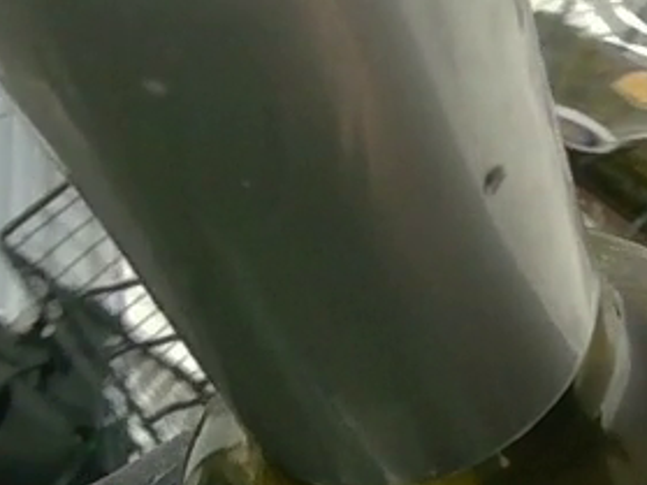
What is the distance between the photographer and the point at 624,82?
1.139 feet

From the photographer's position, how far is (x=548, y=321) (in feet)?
0.265

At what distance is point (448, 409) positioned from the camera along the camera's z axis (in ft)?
0.260

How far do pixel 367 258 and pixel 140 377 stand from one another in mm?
522

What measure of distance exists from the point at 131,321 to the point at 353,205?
54.1 cm

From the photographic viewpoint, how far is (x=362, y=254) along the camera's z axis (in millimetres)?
68

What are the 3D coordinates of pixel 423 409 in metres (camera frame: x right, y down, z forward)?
(0.008, 0.013, 0.079)

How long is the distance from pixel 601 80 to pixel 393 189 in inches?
12.21

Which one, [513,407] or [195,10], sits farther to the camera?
[513,407]

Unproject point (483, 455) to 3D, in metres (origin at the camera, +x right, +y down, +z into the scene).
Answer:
(0.013, 0.018, 0.085)

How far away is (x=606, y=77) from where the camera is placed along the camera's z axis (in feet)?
1.161

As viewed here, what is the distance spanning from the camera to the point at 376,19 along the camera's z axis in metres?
0.059

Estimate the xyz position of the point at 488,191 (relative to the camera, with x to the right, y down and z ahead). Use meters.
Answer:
(0.011, -0.004, 0.070)

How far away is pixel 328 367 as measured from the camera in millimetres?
74

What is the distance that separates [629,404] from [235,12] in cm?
5.4

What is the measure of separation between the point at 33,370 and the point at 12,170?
0.239 m

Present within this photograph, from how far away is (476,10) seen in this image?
2.51 inches

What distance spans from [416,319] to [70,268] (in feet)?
1.931

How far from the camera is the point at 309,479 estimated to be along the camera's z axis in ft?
0.290

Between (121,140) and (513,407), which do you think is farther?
(513,407)

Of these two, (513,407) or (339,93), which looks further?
(513,407)
